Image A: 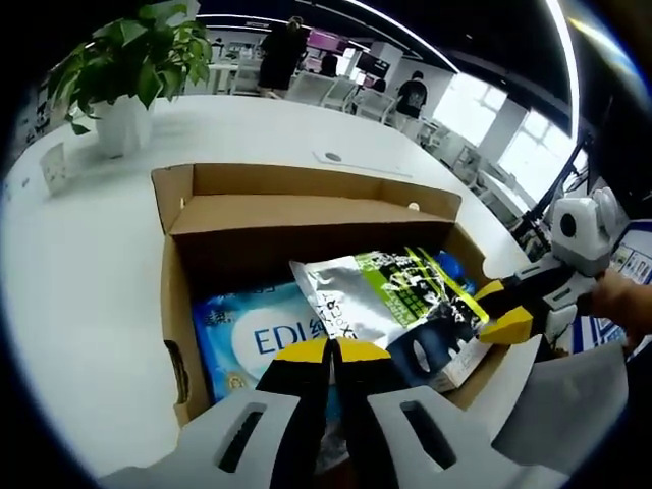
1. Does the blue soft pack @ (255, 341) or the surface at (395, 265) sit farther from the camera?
The surface at (395, 265).
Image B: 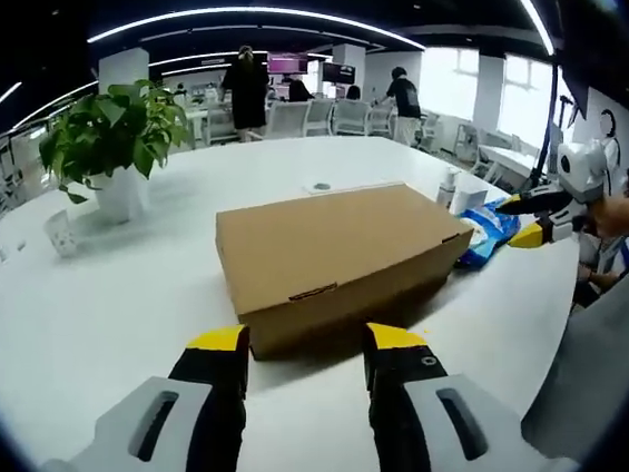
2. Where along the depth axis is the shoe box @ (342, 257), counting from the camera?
209 millimeters.
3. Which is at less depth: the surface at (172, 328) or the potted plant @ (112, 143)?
The surface at (172, 328).
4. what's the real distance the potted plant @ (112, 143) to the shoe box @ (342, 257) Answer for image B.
423 millimeters.
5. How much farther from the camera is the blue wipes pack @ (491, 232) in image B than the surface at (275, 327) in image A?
226 millimeters.
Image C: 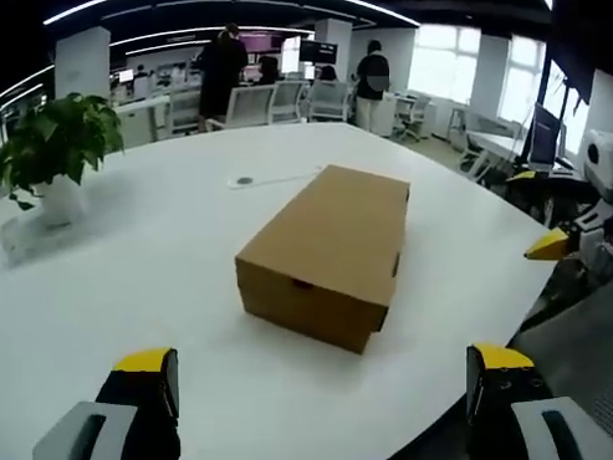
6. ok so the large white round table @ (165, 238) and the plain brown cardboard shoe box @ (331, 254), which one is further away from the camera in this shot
The large white round table.
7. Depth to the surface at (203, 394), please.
212 millimeters.
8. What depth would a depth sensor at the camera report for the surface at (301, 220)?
314 millimeters.
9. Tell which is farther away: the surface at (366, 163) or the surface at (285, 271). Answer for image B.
The surface at (366, 163).
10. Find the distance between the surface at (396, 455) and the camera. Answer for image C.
165 millimeters.
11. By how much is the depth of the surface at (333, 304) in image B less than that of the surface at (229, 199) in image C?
342 millimeters.
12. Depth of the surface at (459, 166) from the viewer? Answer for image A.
4210 millimeters.
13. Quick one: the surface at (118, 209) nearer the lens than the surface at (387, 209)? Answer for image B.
No.
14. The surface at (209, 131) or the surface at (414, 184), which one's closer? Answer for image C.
The surface at (414, 184).
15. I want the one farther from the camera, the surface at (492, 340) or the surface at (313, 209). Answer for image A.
The surface at (313, 209).
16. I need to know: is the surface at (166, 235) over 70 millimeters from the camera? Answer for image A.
Yes.
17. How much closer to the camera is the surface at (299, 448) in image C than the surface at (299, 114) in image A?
479 millimeters.
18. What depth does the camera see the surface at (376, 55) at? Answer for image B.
5230 millimeters.
